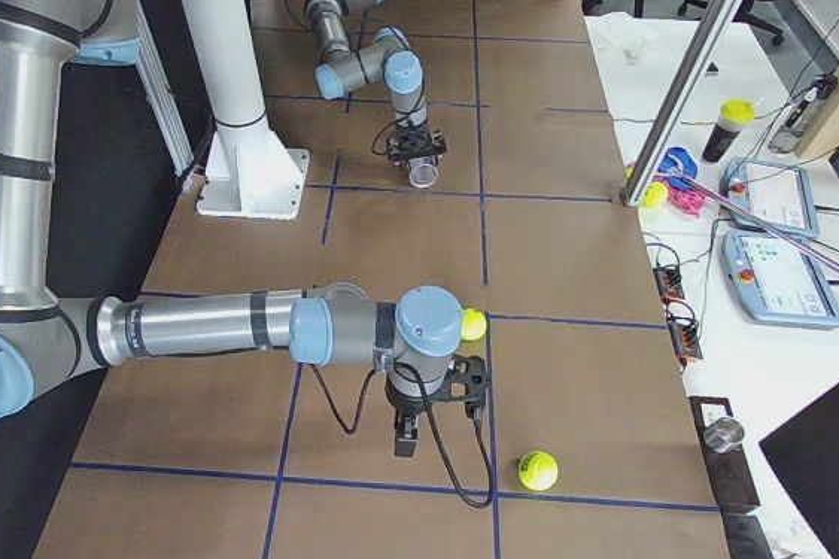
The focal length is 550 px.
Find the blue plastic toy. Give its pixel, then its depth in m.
(678, 160), 1.685 m
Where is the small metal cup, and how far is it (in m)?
(723, 434), 1.081 m
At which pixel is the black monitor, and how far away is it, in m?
(820, 447), 0.874 m
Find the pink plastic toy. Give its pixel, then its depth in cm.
(681, 197), 157.3 cm
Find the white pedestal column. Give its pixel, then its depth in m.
(248, 173), 1.368 m
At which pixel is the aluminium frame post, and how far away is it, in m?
(692, 76), 1.137 m
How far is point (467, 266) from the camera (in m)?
1.316
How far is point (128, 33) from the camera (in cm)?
66.9
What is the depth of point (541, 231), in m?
1.389
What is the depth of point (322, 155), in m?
1.560
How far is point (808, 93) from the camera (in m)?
1.603
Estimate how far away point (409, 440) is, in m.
0.758
